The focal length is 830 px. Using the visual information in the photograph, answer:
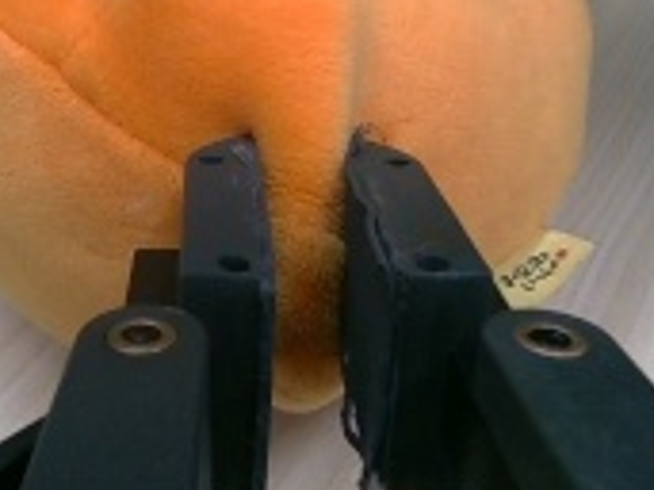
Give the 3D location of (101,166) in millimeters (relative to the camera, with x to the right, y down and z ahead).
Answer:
(-28, -10, 101)

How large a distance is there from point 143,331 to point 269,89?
0.04 meters

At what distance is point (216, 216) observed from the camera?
0.08 m

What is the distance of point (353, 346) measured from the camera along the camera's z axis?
0.311ft

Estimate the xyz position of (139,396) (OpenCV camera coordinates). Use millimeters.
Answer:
(-15, 12, 64)

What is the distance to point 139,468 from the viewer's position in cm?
5.6

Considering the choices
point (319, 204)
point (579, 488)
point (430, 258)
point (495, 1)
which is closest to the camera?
point (579, 488)

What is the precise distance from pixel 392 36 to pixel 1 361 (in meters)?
0.11

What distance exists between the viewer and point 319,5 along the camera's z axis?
0.09 m

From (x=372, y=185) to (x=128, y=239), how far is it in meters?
0.03

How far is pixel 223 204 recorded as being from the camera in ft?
0.28

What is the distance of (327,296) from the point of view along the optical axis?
0.332 ft

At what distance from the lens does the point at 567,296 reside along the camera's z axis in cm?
19.4

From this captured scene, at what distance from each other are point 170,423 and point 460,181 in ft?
0.22

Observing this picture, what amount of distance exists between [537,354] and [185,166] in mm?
43

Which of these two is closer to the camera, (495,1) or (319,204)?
(319,204)

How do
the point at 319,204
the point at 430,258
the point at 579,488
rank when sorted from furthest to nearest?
the point at 319,204 > the point at 430,258 > the point at 579,488

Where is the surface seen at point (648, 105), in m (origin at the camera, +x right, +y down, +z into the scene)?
(0.087, -0.039, 0.236)

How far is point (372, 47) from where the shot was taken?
0.10m

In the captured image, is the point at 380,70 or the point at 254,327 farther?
the point at 380,70

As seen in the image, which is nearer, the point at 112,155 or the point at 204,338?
the point at 204,338

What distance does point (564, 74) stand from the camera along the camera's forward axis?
14.0 cm

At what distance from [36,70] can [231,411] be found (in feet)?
0.16
